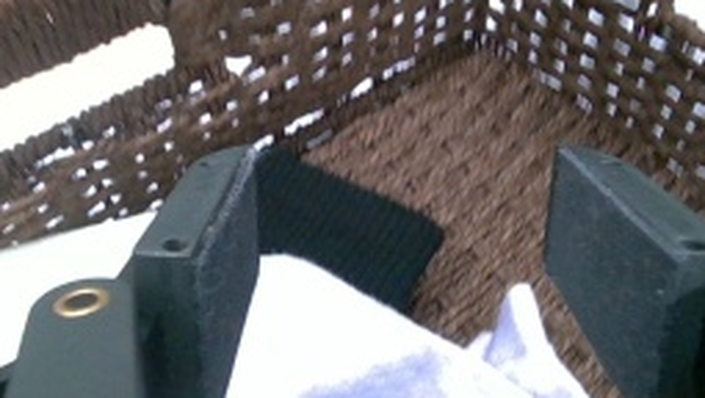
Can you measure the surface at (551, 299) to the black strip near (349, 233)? Close to 3.1 inches.
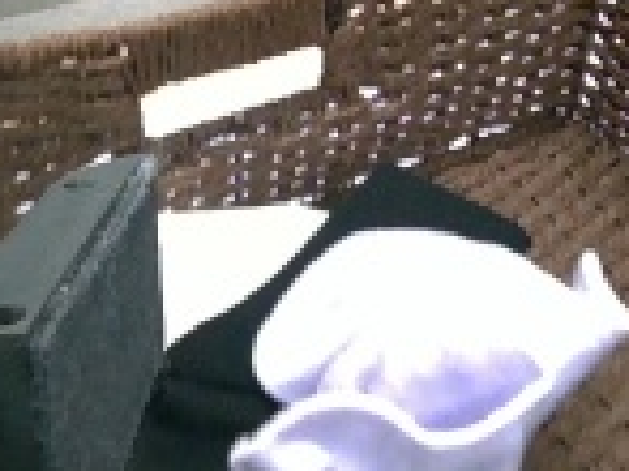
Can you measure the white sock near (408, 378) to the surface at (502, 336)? Close to 1.6 inches.
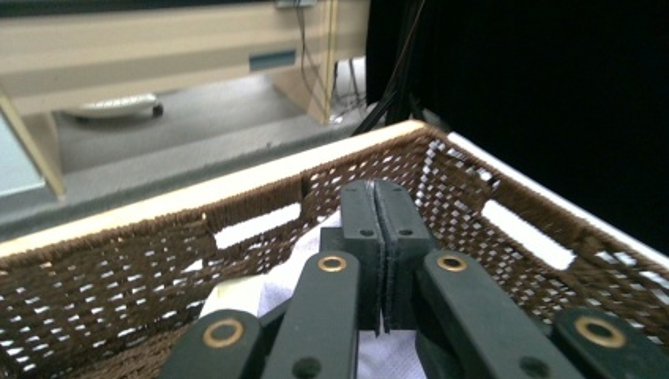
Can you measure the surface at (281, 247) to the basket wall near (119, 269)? Close to 5.0 inches.
